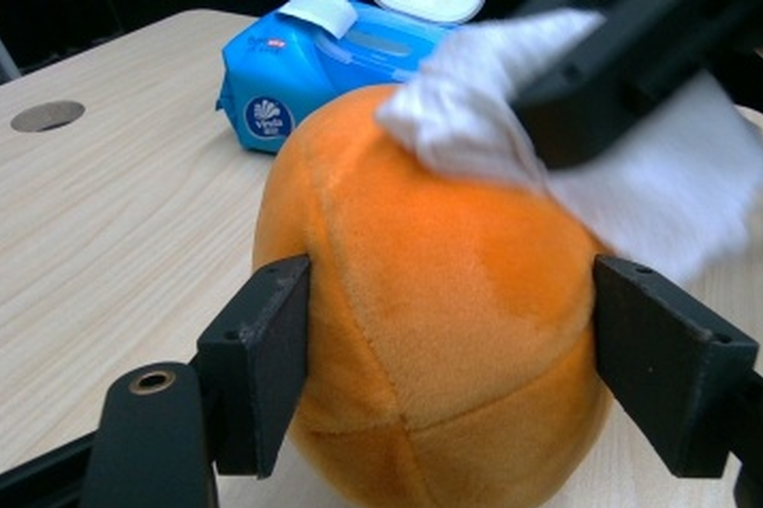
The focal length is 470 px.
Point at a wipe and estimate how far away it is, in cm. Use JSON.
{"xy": [661, 197], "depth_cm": 9.8}
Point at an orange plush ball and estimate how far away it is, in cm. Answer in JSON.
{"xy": [449, 419], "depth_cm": 7.6}
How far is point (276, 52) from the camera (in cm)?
27.8
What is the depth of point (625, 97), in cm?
8.5
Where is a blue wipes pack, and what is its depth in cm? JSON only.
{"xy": [296, 67], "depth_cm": 27.3}
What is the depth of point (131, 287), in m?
0.235
